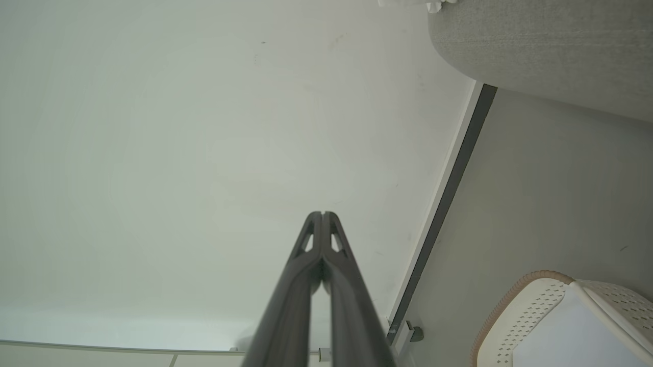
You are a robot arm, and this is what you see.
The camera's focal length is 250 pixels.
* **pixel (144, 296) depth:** 955 mm
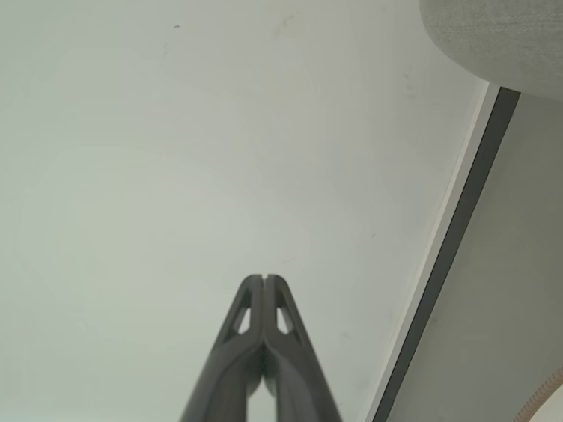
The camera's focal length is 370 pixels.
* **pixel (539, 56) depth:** 260 mm
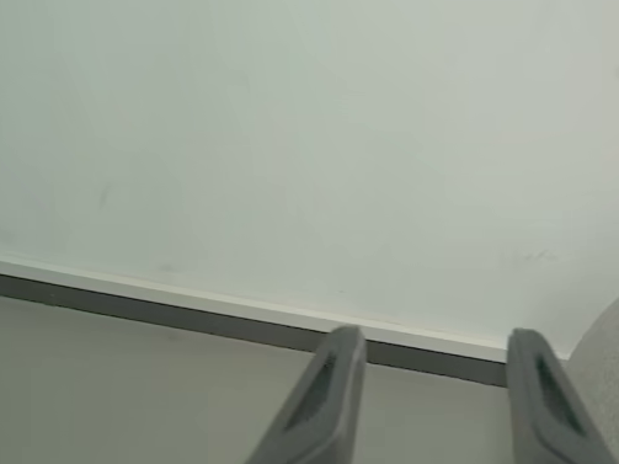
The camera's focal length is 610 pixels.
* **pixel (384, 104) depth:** 706 mm
